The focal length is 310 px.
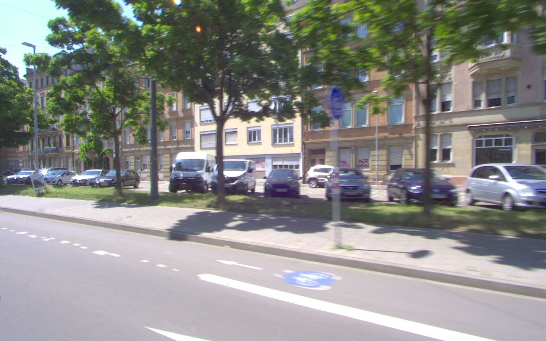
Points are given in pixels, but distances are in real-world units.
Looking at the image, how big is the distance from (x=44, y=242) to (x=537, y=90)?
25.6 metres

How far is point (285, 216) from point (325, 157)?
18.9 metres

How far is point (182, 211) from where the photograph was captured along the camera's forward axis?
35.4 ft

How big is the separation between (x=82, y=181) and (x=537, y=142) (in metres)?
33.5

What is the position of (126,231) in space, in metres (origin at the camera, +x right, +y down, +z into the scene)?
(-4.09, 1.65, 8.64)

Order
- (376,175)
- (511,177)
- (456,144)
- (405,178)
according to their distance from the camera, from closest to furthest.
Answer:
(511,177)
(405,178)
(456,144)
(376,175)

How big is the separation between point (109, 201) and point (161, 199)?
274 centimetres

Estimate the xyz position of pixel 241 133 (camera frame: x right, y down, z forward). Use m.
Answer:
(-3.31, -3.65, 32.15)

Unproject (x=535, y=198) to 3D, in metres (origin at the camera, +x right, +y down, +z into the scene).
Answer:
(7.75, 0.80, 9.08)

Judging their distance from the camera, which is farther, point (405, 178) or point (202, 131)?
point (202, 131)

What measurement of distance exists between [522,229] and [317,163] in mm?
21201

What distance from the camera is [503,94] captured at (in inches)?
796

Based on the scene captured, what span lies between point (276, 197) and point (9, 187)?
23385 millimetres

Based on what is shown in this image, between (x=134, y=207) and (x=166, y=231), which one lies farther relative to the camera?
(x=134, y=207)

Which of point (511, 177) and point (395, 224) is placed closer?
point (395, 224)

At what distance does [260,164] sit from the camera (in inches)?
1222

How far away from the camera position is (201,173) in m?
18.0

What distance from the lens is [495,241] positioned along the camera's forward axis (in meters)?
6.09

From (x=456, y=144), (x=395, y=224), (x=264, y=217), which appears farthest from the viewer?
(x=456, y=144)

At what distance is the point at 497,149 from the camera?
24743mm

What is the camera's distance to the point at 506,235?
647 centimetres

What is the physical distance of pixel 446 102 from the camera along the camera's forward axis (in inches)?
896

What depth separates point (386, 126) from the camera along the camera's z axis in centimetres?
2449
